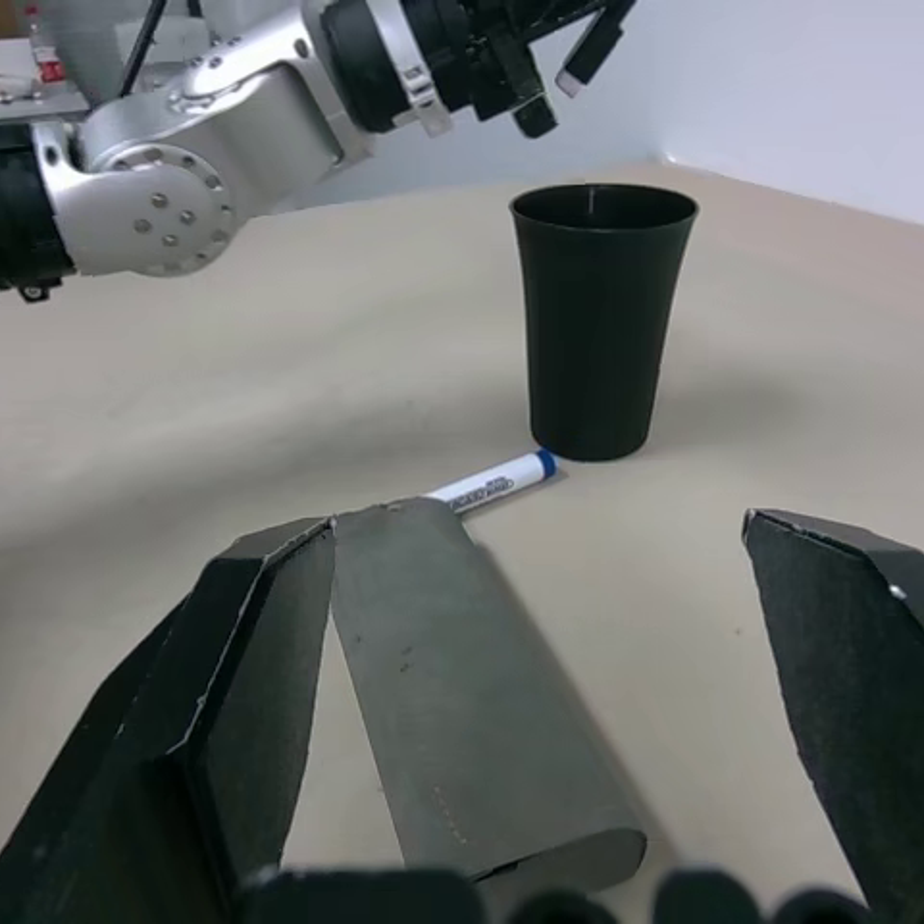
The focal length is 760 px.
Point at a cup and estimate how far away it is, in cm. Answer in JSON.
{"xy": [597, 310], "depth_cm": 30.5}
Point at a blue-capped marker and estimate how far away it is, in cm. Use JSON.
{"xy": [491, 484], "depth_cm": 32.0}
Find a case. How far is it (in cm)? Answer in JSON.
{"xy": [472, 715], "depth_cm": 20.9}
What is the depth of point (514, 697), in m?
0.212
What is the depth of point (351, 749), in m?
0.227
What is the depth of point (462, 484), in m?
0.315
